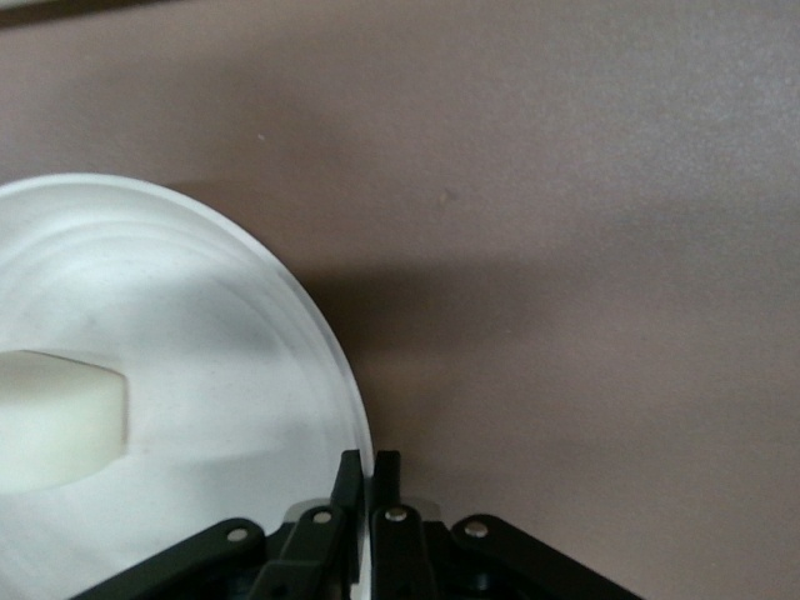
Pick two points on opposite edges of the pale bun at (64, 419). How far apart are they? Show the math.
True size ~ 4.4 cm
Endpoints: (64, 358), (64, 484)
Size in the image = 484 - 358 = 126 px
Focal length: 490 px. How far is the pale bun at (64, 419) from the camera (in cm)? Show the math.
Distance from the camera = focal length * true size / size in the image = 490 * 4.4 / 126 = 17.1 cm
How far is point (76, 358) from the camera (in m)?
0.177
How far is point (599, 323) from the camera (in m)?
0.145
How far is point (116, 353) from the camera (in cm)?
17.4
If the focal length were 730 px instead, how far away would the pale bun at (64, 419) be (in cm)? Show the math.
Distance from the camera = focal length * true size / size in the image = 730 * 4.4 / 126 = 25.5 cm
